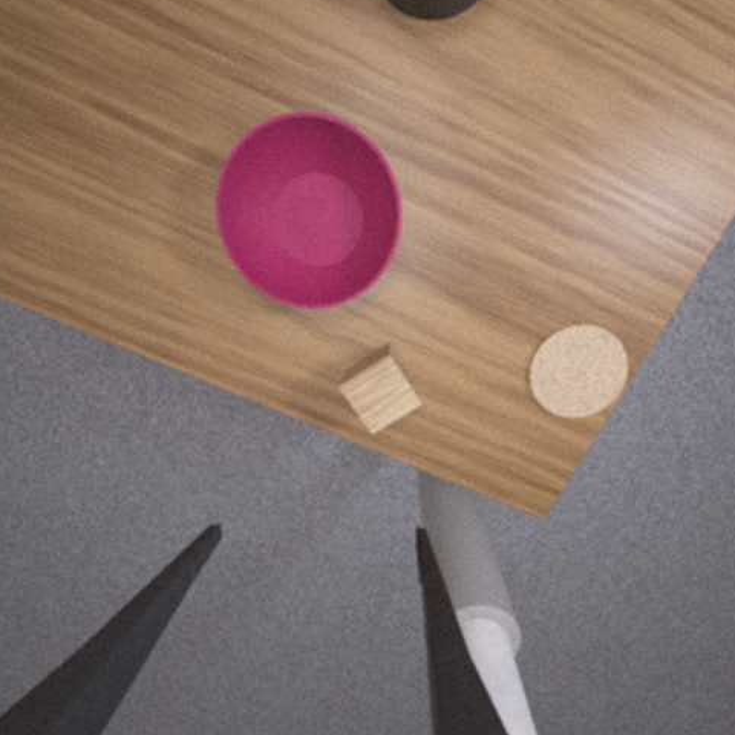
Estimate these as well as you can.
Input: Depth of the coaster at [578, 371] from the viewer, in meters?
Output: roughly 0.343 meters
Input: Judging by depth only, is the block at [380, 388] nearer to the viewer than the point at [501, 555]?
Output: yes
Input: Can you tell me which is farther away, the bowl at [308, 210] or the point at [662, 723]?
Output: the point at [662, 723]
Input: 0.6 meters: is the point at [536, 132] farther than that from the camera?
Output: no
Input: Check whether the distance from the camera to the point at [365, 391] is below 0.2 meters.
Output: no
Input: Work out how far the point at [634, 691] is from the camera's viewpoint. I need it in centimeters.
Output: roughly 138.6 centimeters
